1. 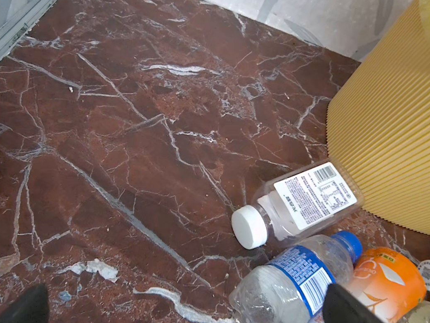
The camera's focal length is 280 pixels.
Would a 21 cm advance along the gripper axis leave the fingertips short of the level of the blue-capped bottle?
no
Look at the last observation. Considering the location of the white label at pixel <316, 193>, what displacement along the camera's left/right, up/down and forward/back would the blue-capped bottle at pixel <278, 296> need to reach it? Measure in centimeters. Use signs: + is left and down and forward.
(-7.1, -7.0, 8.0)
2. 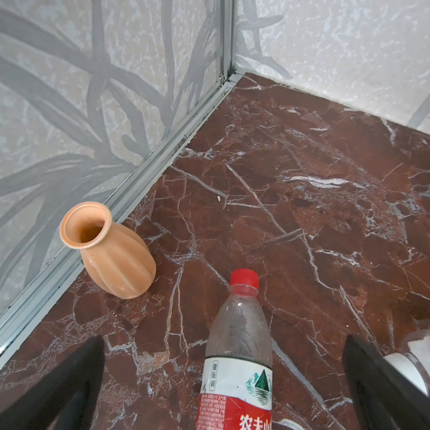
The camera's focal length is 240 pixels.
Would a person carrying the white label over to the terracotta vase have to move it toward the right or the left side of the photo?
left
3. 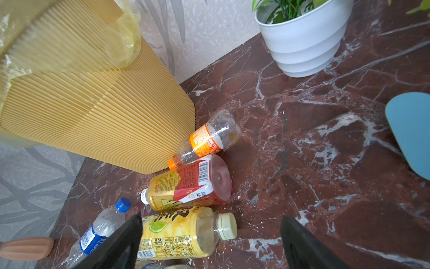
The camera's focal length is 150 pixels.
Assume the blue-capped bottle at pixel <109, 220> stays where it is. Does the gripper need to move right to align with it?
no
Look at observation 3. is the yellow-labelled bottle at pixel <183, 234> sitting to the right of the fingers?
no
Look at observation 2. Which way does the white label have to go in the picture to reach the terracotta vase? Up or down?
up
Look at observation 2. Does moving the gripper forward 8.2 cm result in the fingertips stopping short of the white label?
no
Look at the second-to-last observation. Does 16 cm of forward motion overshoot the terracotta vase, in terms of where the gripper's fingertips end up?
yes
